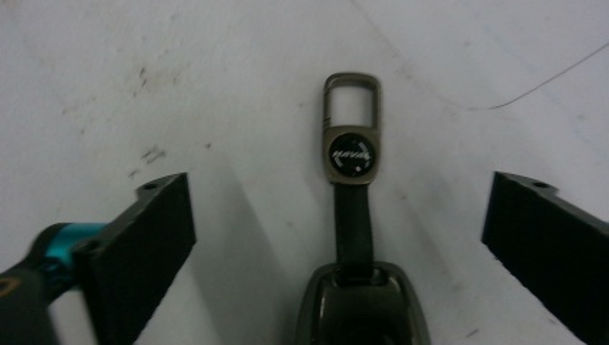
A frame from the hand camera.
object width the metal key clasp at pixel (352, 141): 1.9 centimetres
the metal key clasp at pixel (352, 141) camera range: 10.6 centimetres
